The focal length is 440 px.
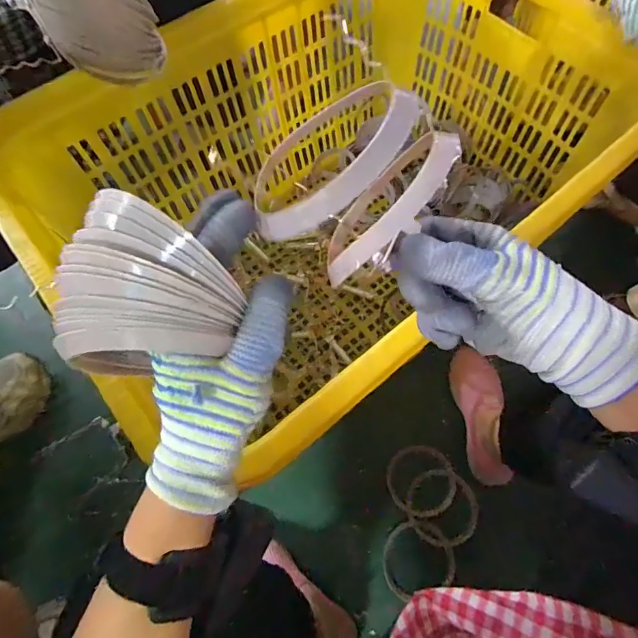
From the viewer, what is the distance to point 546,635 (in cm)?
34.1

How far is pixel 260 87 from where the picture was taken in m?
0.80

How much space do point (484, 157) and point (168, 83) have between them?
640 millimetres

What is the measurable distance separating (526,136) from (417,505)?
709 millimetres

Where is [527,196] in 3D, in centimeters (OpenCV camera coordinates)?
(43.2, -25.4, 87.9)

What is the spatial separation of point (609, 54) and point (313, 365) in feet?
2.23

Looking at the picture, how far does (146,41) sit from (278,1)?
34.0 cm

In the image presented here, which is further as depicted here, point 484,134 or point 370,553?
point 484,134

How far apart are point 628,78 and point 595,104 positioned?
0.06m

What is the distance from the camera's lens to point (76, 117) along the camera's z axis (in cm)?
63.4

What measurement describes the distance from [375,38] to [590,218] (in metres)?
0.59

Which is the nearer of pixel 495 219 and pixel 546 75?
pixel 546 75

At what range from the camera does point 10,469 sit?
0.83 meters

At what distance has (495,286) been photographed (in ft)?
0.79

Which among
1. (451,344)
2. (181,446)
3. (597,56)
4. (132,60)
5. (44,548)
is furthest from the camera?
(44,548)

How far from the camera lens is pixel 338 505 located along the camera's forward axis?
733 millimetres

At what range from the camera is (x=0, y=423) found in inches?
31.31

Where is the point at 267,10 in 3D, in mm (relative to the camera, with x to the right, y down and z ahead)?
(-81, -498, 699)

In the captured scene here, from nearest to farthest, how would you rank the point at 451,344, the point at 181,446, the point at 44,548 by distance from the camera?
1. the point at 181,446
2. the point at 451,344
3. the point at 44,548

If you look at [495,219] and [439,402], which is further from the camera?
[495,219]

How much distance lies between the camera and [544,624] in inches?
13.64

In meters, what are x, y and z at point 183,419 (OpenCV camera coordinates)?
(-0.071, 0.053, 0.236)

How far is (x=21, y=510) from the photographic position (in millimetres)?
822
